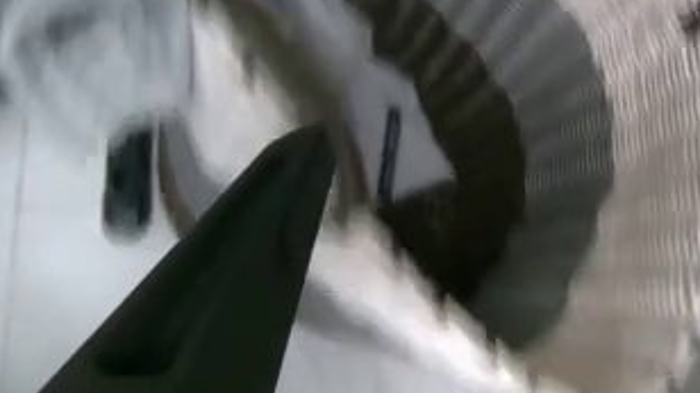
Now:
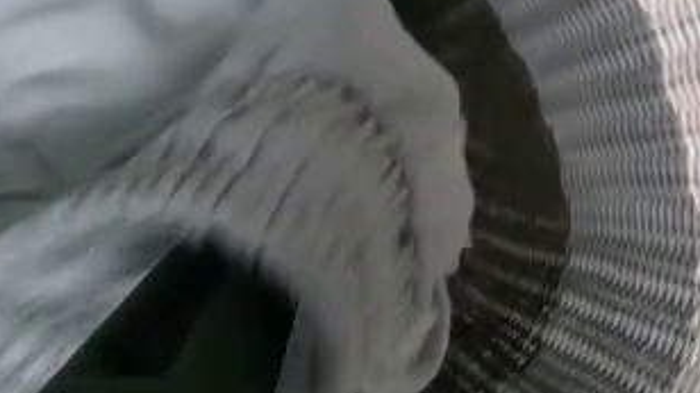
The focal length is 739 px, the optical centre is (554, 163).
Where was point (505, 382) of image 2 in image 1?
[514, 237]
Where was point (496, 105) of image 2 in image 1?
[423, 44]
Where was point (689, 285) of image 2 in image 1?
[596, 74]
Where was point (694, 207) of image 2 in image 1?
[570, 14]
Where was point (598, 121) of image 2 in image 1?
[489, 3]
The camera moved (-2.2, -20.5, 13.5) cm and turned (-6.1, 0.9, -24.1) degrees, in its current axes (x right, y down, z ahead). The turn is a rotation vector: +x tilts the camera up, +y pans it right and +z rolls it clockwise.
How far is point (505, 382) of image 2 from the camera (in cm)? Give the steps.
Same point in image 1: (514, 237)
Lens distortion: small
Without the rotation = (514, 237) rotated by (6.1, -0.9, 24.1) degrees = (492, 135)
Disparity in y = 135 − 382 = -247 px
Pixels from centre = 135 − 163 = -28 px
Depth = (focal length × move down − pixels from centre × move ahead) ÷ disparity = (739 × (-20.5) − (-28) × 13.5) ÷ (-247) = (-15149.5 − (-378)) ÷ (-247) = -14771.5 ÷ (-247) = 59.8 cm
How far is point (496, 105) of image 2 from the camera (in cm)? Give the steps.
Same point in image 1: (423, 44)
Lens distortion: small
Without the rotation = (423, 44) rotated by (6.1, -0.9, 24.1) degrees = (486, -84)
Disparity in y = -84 − 105 = -189 px
Pixels from centre = -84 − 163 = -247 px
Depth = (focal length × move down − pixels from centre × move ahead) ÷ disparity = (739 × (-20.5) − (-247) × 13.5) ÷ (-189) = (-15149.5 − (-3334.5)) ÷ (-189) = -11815 ÷ (-189) = 62.5 cm
